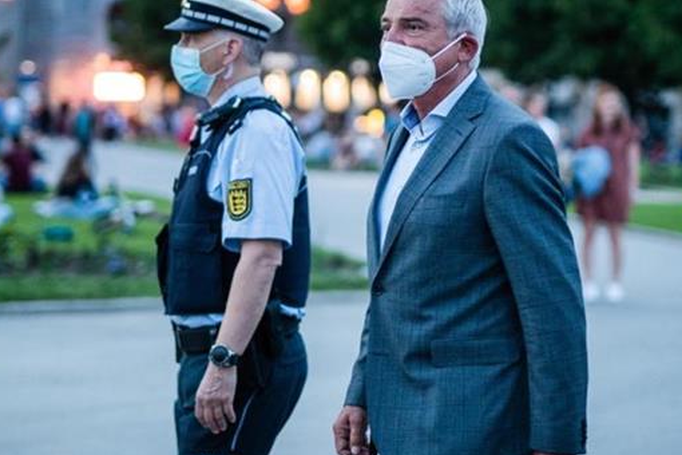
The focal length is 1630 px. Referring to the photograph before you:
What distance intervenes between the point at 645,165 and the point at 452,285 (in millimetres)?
50086

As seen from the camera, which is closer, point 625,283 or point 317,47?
point 625,283

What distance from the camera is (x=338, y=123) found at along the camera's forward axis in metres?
66.5

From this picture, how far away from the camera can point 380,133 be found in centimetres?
5594

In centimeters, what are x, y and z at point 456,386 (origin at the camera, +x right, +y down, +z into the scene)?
(28, 39, 402)

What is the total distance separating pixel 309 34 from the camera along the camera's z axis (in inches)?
2677

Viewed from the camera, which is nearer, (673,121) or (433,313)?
(433,313)

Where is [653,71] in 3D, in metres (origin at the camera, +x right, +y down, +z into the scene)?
(10.82, -5.40, 56.42)

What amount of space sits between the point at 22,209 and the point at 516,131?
23044 mm

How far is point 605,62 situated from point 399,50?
52.4m

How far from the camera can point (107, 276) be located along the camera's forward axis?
17.2 m

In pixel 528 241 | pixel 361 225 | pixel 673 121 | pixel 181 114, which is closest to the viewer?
pixel 528 241

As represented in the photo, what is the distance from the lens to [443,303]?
4047 mm

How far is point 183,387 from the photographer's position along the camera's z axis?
493 cm

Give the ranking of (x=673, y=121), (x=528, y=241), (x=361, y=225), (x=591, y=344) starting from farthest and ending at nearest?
1. (x=673, y=121)
2. (x=361, y=225)
3. (x=591, y=344)
4. (x=528, y=241)

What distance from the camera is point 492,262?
13.2 ft

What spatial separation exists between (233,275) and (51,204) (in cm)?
2077

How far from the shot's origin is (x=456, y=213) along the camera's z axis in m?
4.03

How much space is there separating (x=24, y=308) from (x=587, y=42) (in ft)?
141

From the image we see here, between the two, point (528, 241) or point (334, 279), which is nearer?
point (528, 241)

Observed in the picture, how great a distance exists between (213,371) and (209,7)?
3.84 ft

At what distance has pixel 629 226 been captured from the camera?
25522mm

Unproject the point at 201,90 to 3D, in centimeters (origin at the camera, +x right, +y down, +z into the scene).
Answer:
(-45, -44, 521)
